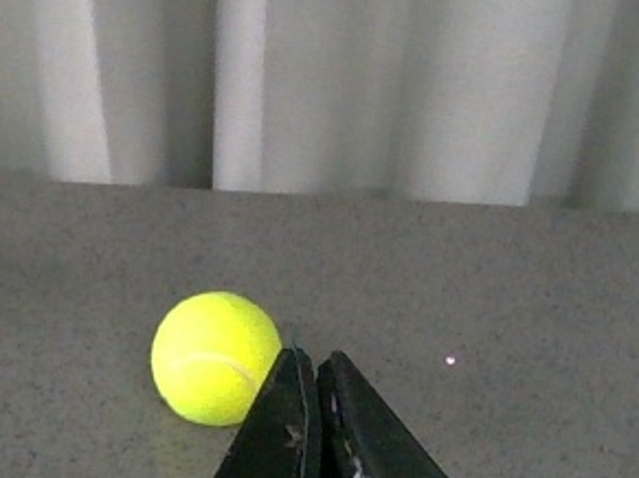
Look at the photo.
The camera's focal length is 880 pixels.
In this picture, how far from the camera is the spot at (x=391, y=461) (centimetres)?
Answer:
Seen from the camera, the spot at (x=391, y=461) lies at a depth of 8.2 cm.
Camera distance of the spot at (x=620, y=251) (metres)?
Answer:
The estimated depth of the spot at (x=620, y=251) from the camera is 0.629 m.
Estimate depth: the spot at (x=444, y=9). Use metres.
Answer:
Measured from the camera, the spot at (x=444, y=9) is 0.584 m away.
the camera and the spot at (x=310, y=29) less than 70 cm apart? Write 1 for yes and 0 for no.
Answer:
1
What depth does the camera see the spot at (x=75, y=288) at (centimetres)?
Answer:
From where the picture was taken, the spot at (x=75, y=288) is about 54.4 cm away.
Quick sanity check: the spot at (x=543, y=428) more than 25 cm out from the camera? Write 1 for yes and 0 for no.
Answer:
1
